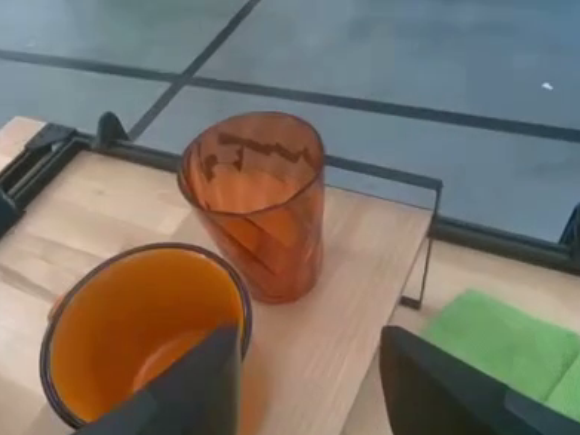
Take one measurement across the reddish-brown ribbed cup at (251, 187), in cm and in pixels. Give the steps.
Real size ≈ 12.1 cm
Edges: (251, 113), (251, 291)
Size in the image = 291 − 113 = 178 px
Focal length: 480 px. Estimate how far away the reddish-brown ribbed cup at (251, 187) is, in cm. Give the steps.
Depth = focal length × real size / size in the image = 480 × 12.1 / 178 = 32.6 cm
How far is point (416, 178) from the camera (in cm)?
36.3
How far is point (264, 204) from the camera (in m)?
0.36
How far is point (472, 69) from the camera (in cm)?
213.0
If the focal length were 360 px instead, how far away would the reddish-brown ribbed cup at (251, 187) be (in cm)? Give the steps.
Depth = focal length × real size / size in the image = 360 × 12.1 / 178 = 24.5 cm
